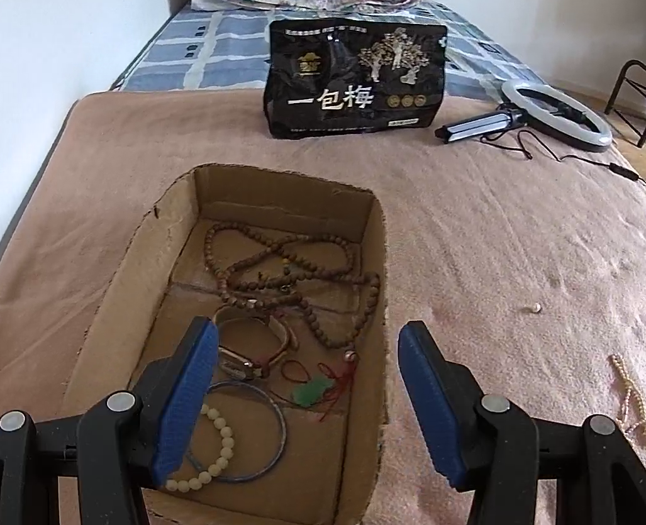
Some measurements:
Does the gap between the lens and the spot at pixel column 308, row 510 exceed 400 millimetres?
nope

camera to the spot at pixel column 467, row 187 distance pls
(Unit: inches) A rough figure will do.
17 inches

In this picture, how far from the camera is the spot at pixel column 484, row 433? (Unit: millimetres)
72 millimetres

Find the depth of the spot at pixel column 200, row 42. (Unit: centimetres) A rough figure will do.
73 centimetres

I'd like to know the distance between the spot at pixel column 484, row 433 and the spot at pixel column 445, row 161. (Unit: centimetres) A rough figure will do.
45 centimetres

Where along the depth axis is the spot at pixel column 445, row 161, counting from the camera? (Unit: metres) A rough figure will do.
0.47 metres

